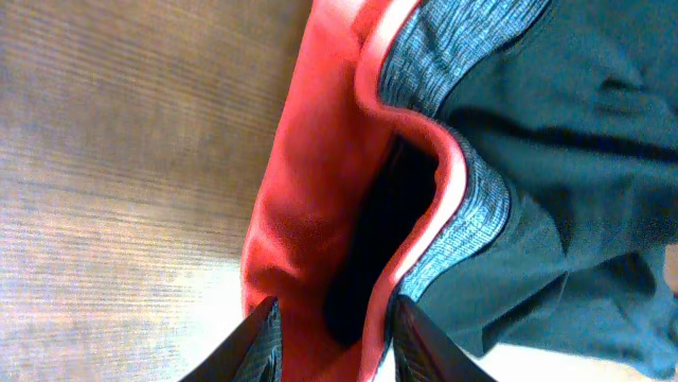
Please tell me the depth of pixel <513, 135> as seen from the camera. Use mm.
That's 161 millimetres.
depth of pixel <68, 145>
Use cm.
Roughly 8.9 centimetres from the viewpoint.
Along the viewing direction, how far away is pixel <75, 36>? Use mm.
Somewhere near 82 millimetres.
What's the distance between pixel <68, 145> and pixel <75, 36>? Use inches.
1.1 inches
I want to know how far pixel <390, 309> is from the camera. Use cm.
Looks like 9.3 centimetres.
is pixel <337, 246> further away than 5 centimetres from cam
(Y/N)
Y
